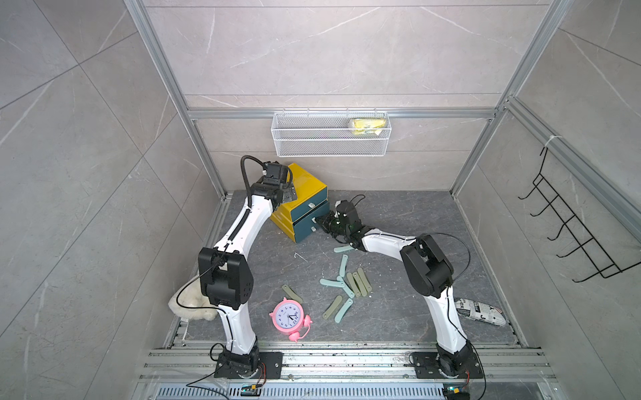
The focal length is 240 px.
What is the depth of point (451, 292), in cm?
60.3
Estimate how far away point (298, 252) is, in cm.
101.3
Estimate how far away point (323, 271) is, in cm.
95.8
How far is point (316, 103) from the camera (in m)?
0.922
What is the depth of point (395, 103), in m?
0.921
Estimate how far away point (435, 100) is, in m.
0.912
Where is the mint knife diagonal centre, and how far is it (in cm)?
(348, 292), 89.7 cm
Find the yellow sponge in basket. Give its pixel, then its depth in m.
(361, 126), 0.865 m
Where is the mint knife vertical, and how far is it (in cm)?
(343, 267), 96.3 cm
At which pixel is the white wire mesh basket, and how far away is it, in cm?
(348, 134), 91.2 cm
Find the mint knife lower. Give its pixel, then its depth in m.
(339, 317), 0.844 m
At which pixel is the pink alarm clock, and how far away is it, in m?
(288, 316), 0.822 m
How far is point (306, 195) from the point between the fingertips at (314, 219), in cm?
12.0
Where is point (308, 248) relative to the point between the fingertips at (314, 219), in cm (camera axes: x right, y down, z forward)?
-2.9, 12.3, 4.1
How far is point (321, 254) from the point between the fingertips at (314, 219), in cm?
15.0
